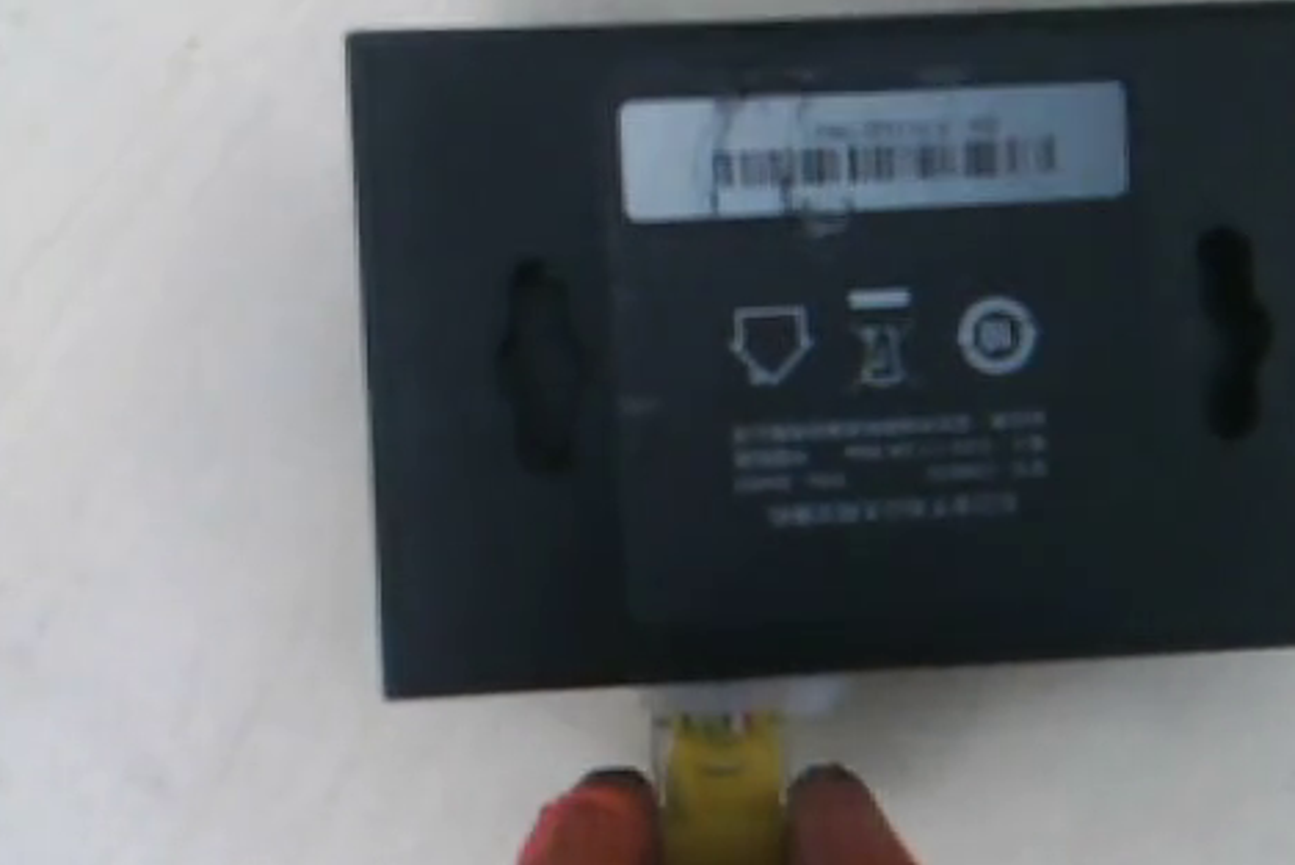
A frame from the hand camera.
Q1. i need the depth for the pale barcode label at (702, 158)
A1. 3.8 inches

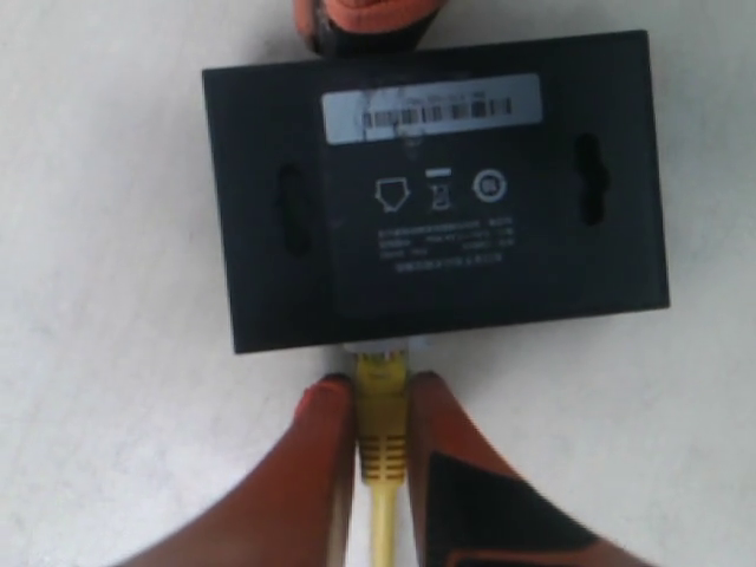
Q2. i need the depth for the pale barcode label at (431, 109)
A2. 3.8 inches

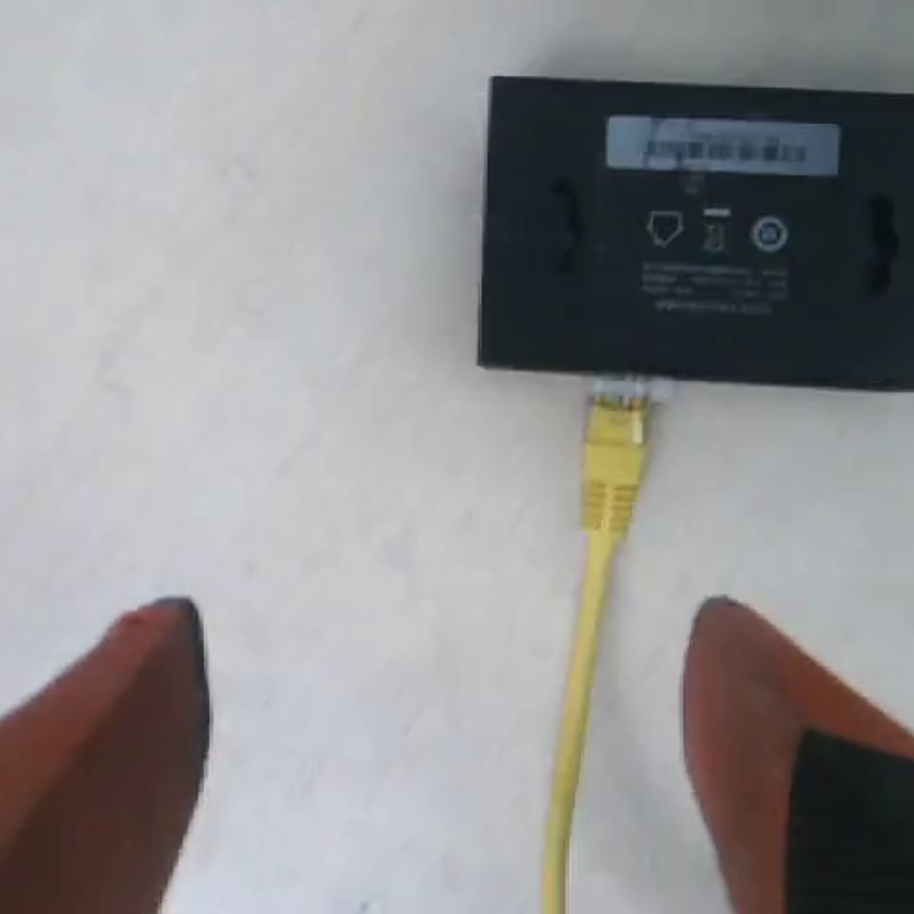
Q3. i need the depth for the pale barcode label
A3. 6.3 inches

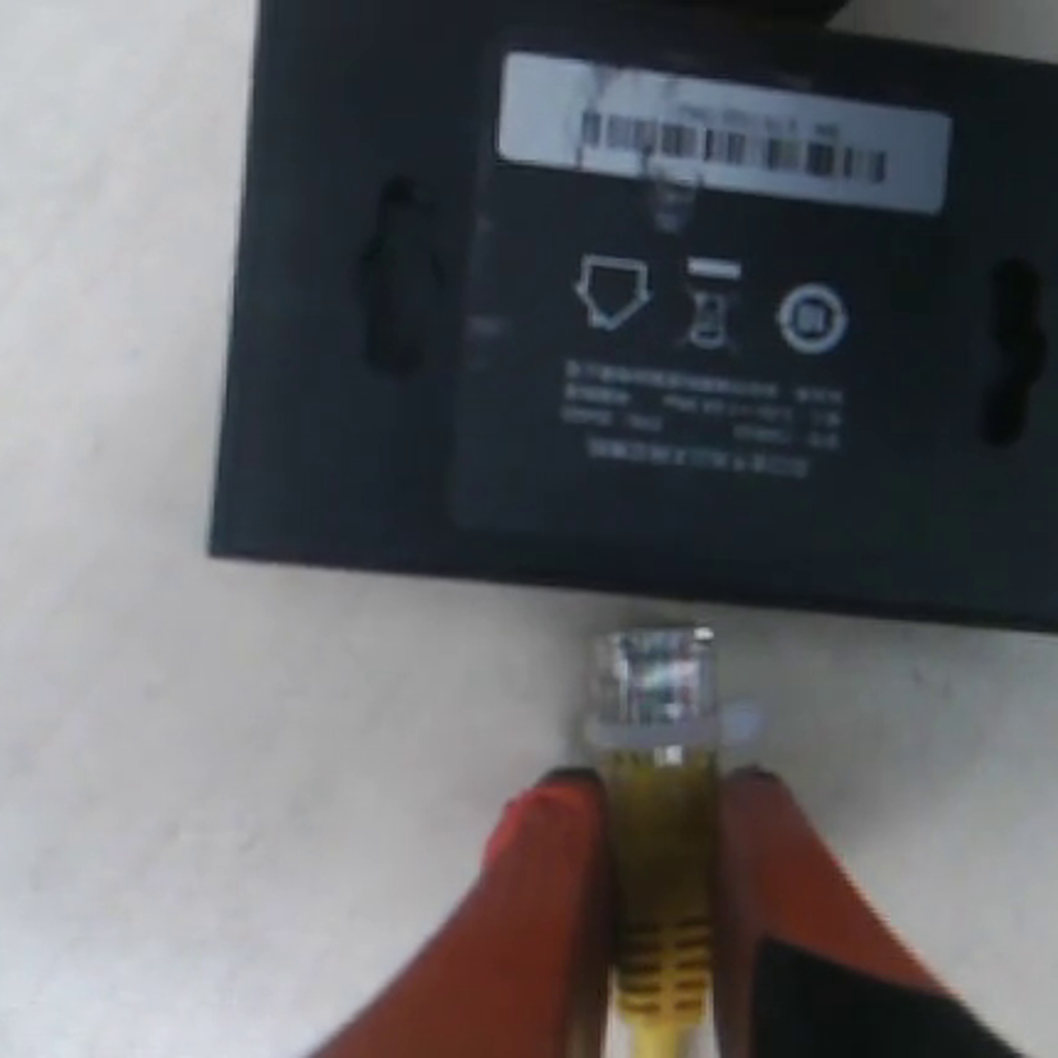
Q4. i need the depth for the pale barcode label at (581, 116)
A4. 4.0 inches

